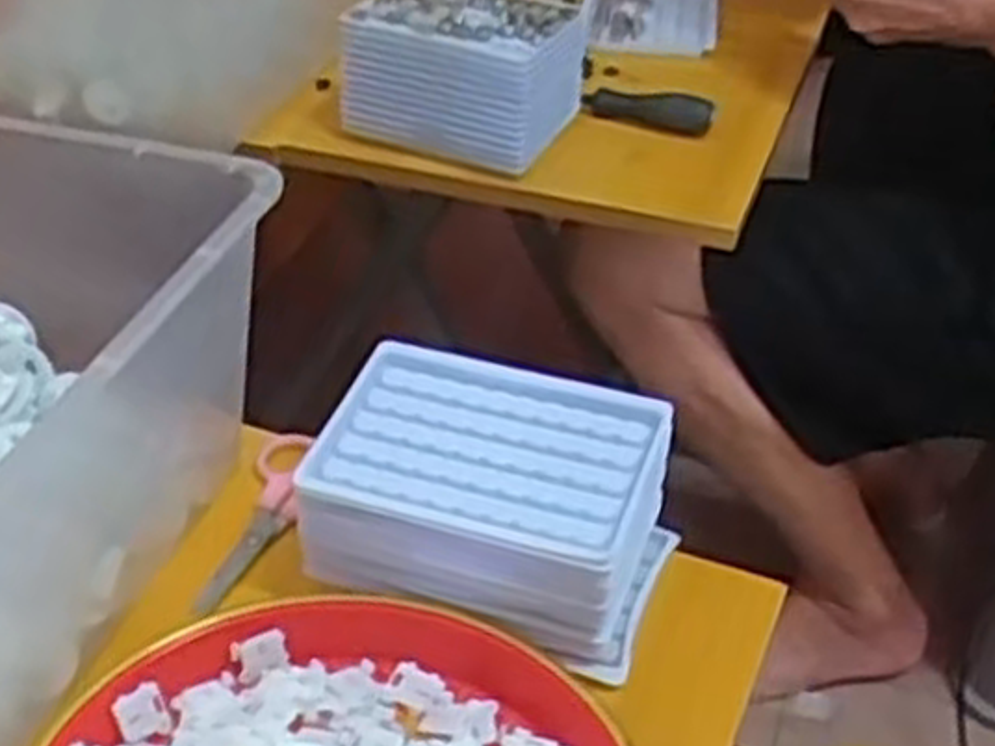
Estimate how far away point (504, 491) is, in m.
0.536
